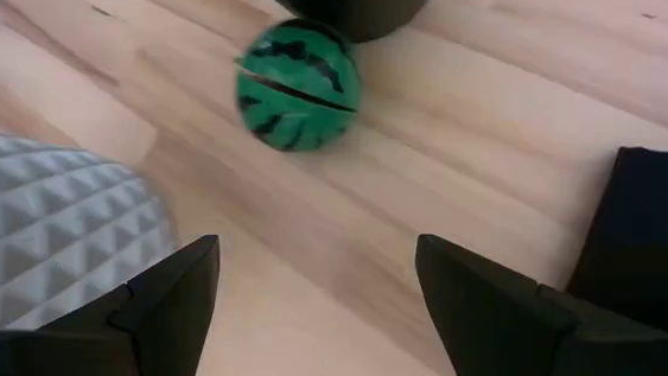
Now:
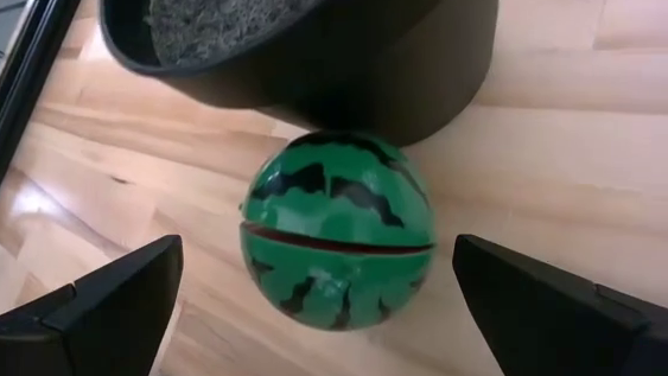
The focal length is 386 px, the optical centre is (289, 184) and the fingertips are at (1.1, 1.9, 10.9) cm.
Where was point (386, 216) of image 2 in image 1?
[335, 85]
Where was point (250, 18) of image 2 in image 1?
out of view
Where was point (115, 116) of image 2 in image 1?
out of view
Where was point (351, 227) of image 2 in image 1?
[314, 86]
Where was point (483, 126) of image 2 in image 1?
[409, 42]
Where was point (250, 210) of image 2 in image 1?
[248, 62]
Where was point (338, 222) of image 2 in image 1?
[307, 81]
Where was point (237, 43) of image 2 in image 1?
out of view
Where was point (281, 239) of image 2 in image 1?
[268, 85]
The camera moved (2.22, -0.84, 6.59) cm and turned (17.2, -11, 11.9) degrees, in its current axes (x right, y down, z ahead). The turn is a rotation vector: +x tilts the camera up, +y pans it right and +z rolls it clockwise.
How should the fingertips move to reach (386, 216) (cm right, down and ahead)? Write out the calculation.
In image 1: (335, 85)
Lens distortion: small
Without the rotation = (335, 85) rotated by (-17.2, 11, -11.9) degrees = (400, 186)
Shift in y = 186 - 216 = -30 px
Pixels from centre = 186 - 184 = 2 px
Depth = (focal length * move down - pixels from centre * move ahead) / shift = (386 * (-0.84) - 2 * 6.59) / (-30) = (-324.24 - 13.18) / (-30) = -337.42 / (-30) = 11.2 cm
Right of the camera = (x - centre x) * depth / focal length = (386 - 289) * 11.2 / 386 = 2.8 cm
Down from the camera = (y - centre y) * depth / focal length = (216 - 184) * 11.2 / 386 = 0.9 cm
From the fingertips = (right, down, depth) - fingertips = (2.8, 0.9, 11.2) - (1.1, 1.9, 10.9) = (1.7, -1.0, 0.3) cm
Is that point where the fingertips would close? maybe
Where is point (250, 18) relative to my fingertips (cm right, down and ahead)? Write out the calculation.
In image 1: out of view, so can't triangulate
Depth ≈ 10.7 cm
Right of the camera = (x - centre x) * depth / focal length = (250 - 289) * 10.7 / 386 = -1.1 cm
Down from the camera = (y - centre y) * depth / focal length = (18 - 184) * 10.7 / 386 = -4.6 cm
From the fingertips = (right, down, depth) - fingertips = (-1.1, -4.6, 10.7) - (1.1, 1.9, 10.9) = (-2.2, -6.5, -0.2) cm
Is that point where the fingertips would close? no
